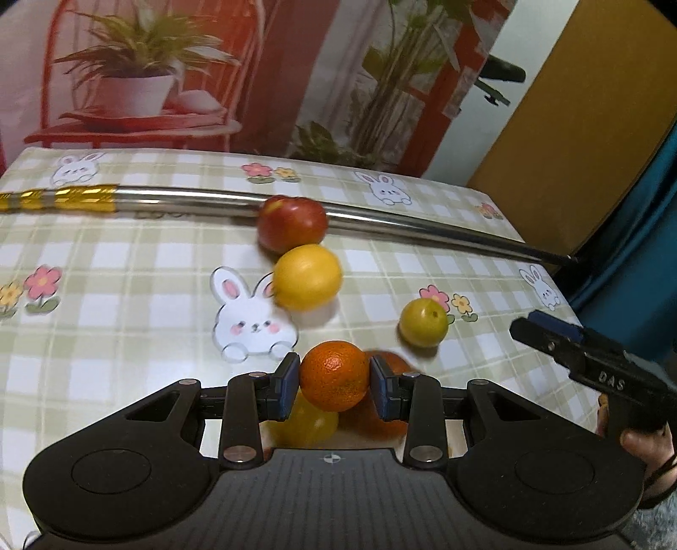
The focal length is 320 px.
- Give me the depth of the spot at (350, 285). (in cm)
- approximately 32.3cm
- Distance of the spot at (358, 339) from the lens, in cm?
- approximately 28.4cm
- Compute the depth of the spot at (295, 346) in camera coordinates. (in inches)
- approximately 10.2in
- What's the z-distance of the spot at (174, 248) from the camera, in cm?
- approximately 27.6cm
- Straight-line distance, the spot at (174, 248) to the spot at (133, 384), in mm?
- approximately 139mm
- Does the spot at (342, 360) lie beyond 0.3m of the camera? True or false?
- false
